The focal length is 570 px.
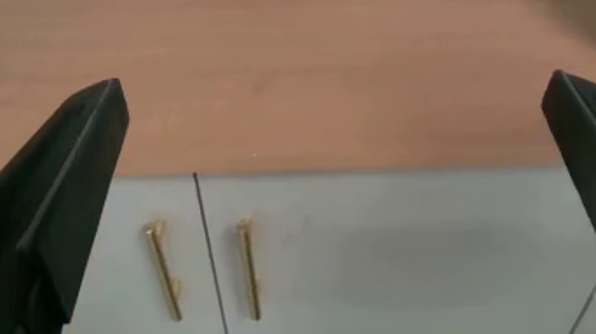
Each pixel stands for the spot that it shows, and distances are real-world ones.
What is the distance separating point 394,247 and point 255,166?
0.608ft

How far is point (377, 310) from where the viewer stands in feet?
2.140

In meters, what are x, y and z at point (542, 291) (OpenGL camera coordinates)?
(0.267, -0.135, -0.631)

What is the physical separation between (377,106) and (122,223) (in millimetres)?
249

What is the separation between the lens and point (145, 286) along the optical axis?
60.2 centimetres

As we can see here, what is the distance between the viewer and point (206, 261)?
0.567 meters

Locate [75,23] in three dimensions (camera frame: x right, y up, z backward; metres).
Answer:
(-0.238, 0.154, -0.595)

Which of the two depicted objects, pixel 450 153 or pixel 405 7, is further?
pixel 405 7

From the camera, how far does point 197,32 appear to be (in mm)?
580

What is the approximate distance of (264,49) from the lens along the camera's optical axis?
0.558 m

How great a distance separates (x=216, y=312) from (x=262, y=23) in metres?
0.323

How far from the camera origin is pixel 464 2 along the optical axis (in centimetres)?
63.0

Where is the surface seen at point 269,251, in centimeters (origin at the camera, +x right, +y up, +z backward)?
(-2.8, -8.1, -55.7)

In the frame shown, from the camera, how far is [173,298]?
0.585 metres

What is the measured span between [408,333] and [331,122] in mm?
337

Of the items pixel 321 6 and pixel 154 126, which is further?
pixel 321 6

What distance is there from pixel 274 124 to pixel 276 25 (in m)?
0.166

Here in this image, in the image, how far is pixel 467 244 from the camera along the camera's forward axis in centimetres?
56.1

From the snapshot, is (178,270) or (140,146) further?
(178,270)

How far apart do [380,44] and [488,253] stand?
0.235 metres

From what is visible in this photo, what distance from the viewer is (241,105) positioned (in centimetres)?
49.2
